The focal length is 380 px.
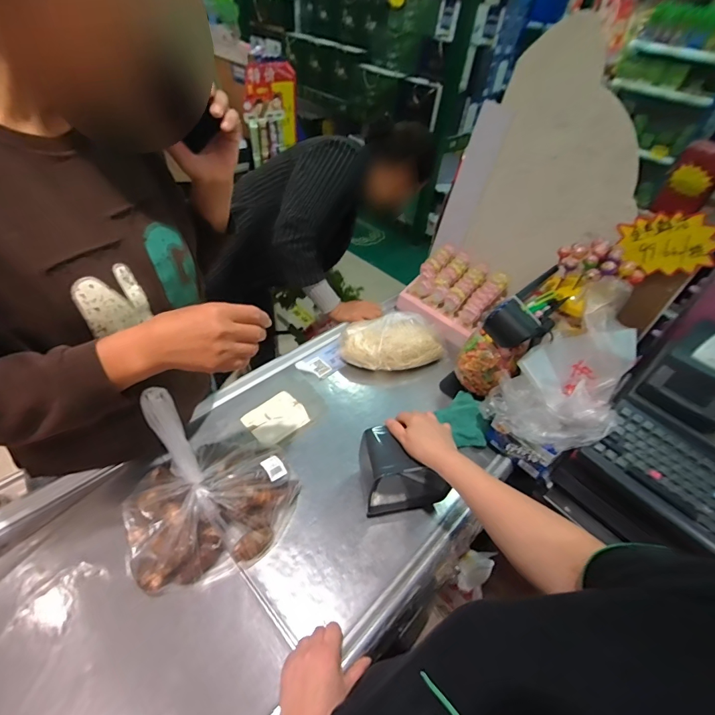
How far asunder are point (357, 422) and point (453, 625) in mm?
549

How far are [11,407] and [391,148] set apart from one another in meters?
1.146

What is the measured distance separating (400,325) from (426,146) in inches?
23.64

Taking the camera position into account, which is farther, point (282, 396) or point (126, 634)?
point (282, 396)

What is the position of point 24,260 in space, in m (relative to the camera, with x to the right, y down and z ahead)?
(-0.354, -0.104, 0.402)

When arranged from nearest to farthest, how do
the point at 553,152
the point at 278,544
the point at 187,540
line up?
the point at 187,540, the point at 278,544, the point at 553,152

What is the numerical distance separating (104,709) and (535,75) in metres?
1.480

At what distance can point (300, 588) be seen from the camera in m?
0.566

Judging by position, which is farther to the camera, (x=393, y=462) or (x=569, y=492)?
(x=569, y=492)

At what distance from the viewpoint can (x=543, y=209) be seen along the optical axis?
1.022 metres

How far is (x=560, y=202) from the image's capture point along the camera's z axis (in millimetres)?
934

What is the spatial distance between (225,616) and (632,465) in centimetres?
66.8

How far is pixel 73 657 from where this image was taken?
542mm

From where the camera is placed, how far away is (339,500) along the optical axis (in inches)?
26.69

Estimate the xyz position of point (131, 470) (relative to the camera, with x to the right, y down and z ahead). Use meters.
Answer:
(-0.405, 0.202, 0.678)

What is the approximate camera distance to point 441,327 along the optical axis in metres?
1.013

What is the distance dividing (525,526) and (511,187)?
995mm

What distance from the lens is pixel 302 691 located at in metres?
0.437

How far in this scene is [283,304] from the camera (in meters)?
1.537

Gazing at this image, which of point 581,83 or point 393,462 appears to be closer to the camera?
point 393,462

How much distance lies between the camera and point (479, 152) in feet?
3.028

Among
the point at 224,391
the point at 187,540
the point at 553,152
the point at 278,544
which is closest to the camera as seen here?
the point at 187,540

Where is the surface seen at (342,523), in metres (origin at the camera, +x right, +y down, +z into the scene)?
(-0.026, 0.284, 0.646)
